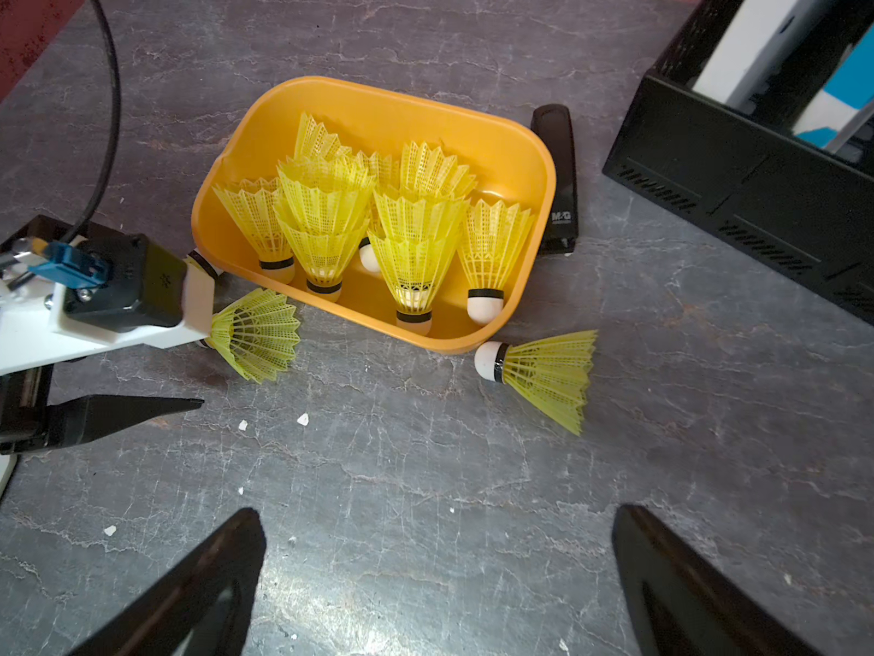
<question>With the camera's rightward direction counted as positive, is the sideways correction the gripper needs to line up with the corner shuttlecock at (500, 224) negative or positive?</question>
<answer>positive</answer>
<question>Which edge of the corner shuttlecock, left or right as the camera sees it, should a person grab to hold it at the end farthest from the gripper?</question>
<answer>right</answer>
